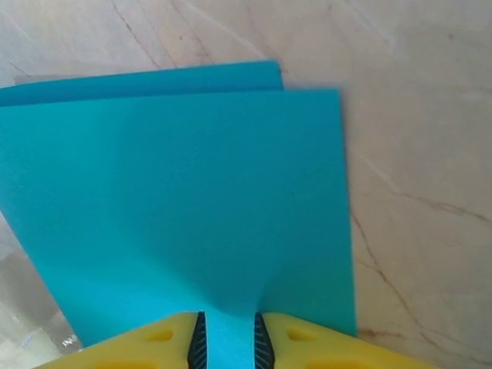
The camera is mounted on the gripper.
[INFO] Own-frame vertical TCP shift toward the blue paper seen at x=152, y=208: Up
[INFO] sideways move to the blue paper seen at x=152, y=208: Left by 0.016 metres
